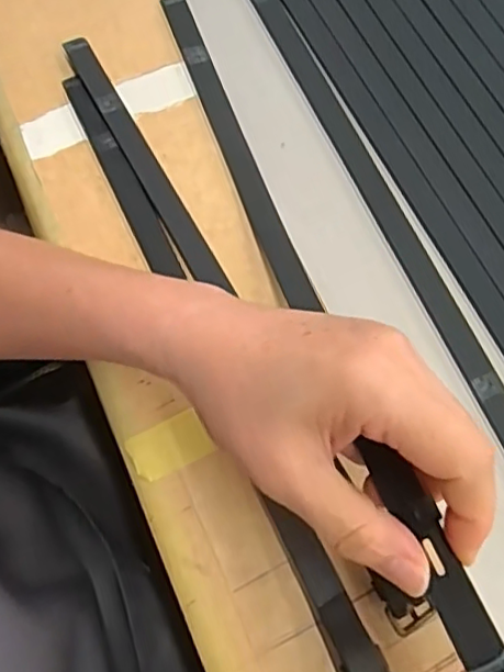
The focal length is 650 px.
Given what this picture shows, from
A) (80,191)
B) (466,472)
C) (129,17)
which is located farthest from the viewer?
(129,17)

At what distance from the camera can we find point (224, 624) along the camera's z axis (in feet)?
1.040

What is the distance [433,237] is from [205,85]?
0.165 m

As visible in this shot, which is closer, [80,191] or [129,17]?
[80,191]

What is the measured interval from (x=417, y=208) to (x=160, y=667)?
1.002ft

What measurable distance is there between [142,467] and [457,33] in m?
0.328

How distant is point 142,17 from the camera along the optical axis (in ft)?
1.311

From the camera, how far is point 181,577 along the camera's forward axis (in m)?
0.321

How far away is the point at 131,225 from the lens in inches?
14.05

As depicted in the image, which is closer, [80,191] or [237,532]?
[237,532]

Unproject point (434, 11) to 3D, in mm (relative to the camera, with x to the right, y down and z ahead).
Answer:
(121, -214, 401)

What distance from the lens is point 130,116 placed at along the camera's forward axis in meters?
0.374

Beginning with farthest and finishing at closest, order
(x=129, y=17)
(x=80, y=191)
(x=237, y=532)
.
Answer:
(x=129, y=17)
(x=80, y=191)
(x=237, y=532)

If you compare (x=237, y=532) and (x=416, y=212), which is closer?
(x=237, y=532)

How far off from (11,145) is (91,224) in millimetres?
75

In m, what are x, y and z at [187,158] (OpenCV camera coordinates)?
(-0.038, -0.104, 0.370)

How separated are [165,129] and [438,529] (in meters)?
0.260

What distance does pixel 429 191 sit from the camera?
36.7cm

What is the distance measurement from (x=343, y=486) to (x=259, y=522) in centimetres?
10.0

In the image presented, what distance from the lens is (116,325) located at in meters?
0.272

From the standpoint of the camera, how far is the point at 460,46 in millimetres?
397

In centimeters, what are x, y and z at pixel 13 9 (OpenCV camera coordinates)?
(-16.0, -21.8, 41.0)

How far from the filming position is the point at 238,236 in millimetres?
362
